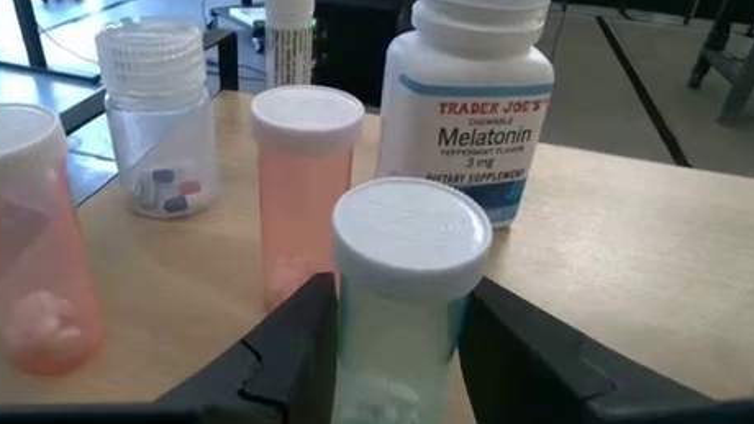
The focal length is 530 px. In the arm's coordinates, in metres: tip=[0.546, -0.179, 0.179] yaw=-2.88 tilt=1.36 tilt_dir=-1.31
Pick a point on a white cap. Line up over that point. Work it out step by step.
White cap: at (412, 225)
Going straight down, the gripper lands at: (406, 293)
Offset right in the picture ≈ -0.001 m
Offset up in the picture ≈ -0.009 m, after correcting for the viewing angle (in raw pixels, the point is above the landing spot)
Picture right, in the arm's axes = (cos(yaw), sin(yaw)) = (cos(-2.88), sin(-2.88)) = (-0.966, -0.259)
Picture up, in the arm's axes = (-sin(yaw), cos(yaw)) = (0.259, -0.966)
Move = offset right * picture right + offset up * picture up = -0.001 * (-0.966, -0.259) + (-0.009) * (0.259, -0.966) = (-0.001, 0.009) m
New position = tip + move = (0.546, -0.179) + (-0.001, 0.009) = (0.545, -0.170) m
Length of the move = sqrt((-0.001)^2 + 0.009^2) = 0.009 m
Lined up to begin with (within 0.02 m)? 0.009 < 0.02, so yes
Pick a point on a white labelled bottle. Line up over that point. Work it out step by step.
White labelled bottle: at (472, 77)
Going straight down, the gripper lands at: (406, 293)
Offset right in the picture ≈ 0.022 m
Offset up in the picture ≈ 0.068 m
Picture right, in the arm's axes = (cos(yaw), sin(yaw)) = (cos(-2.88), sin(-2.88)) = (-0.966, -0.259)
Picture up, in the arm's axes = (-sin(yaw), cos(yaw)) = (0.259, -0.966)
Move = offset right * picture right + offset up * picture up = 0.022 * (-0.966, -0.259) + 0.068 * (0.259, -0.966) = (-0.004, -0.071) m
New position = tip + move = (0.546, -0.179) + (-0.004, -0.071) = (0.542, -0.250) m
Length of the move = sqrt((-0.004)^2 + (-0.071)^2) = 0.071 m
Lined up to begin with (within 0.02 m)? 0.071 >= 0.02, so no
